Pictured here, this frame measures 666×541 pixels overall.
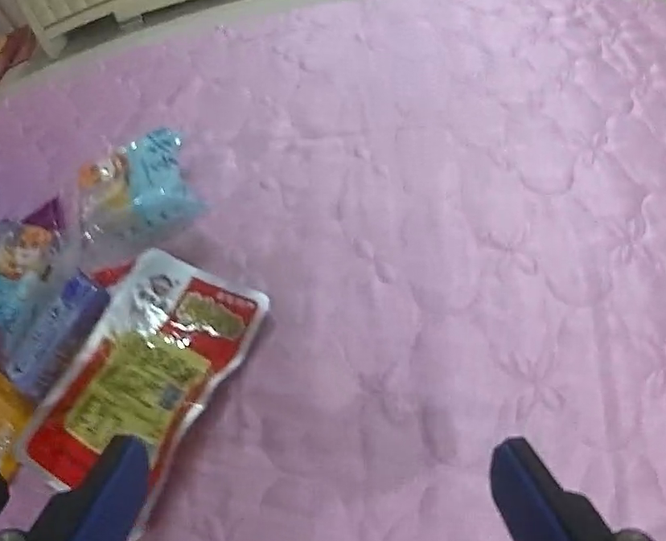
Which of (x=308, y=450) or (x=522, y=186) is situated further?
(x=522, y=186)

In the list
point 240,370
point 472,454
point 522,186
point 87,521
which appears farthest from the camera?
point 522,186

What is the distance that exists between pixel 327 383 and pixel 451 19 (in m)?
0.323

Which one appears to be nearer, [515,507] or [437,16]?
[515,507]

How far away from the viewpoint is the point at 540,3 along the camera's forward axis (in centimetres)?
37.5

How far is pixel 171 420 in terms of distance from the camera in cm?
21.5

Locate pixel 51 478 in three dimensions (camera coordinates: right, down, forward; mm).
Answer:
(-142, 102, 201)

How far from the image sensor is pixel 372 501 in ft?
0.616

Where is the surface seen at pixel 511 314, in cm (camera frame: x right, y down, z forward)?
(8.5, 2.0, 22.4)

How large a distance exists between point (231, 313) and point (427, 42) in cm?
26.5

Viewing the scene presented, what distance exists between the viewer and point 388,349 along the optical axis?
22.5 centimetres

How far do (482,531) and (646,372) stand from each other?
107mm

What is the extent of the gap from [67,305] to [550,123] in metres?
0.313

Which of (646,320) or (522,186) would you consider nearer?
(646,320)

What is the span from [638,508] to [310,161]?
261 millimetres

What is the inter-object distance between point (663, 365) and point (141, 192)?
0.292 meters

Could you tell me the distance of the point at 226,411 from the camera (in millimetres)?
220

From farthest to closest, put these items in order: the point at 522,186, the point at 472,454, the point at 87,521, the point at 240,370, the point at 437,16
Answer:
1. the point at 437,16
2. the point at 522,186
3. the point at 240,370
4. the point at 472,454
5. the point at 87,521

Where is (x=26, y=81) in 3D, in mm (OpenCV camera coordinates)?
(-1068, -691, 1402)

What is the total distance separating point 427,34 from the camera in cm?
36.3

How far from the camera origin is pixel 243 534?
0.615 feet

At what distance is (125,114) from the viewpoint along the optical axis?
0.375 metres

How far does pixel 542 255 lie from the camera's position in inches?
9.39
